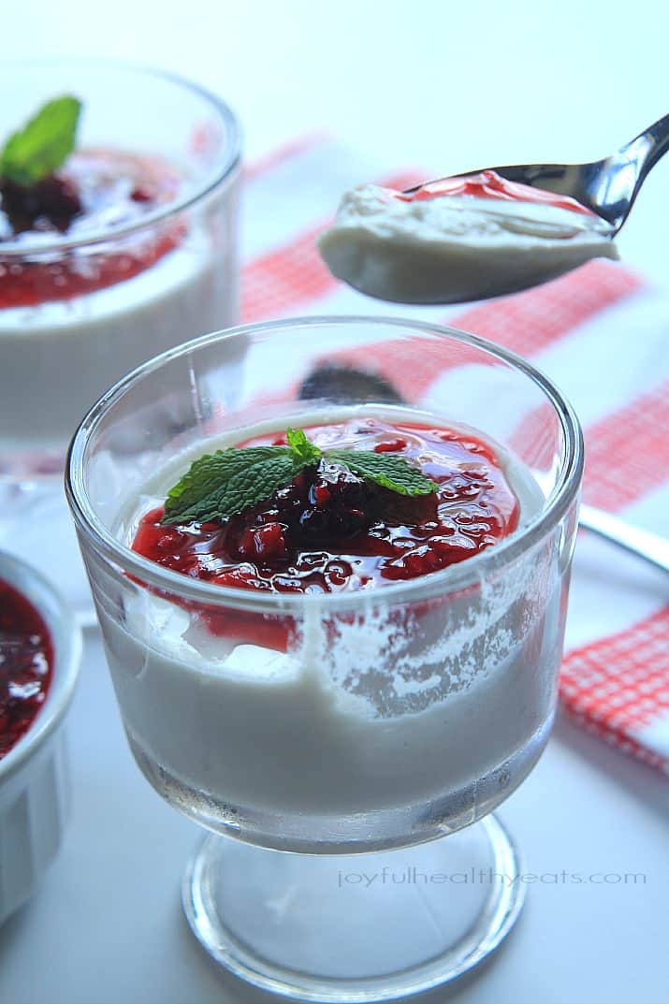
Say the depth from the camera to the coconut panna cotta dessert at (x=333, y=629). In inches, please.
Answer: 12.5 inches.
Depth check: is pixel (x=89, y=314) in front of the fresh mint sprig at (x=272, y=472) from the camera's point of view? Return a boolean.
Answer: False
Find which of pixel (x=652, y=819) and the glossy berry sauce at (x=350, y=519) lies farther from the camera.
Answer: Pixel (x=652, y=819).
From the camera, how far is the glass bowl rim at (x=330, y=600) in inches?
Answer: 12.3 inches.
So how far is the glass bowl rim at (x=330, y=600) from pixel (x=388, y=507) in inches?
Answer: 1.6 inches.
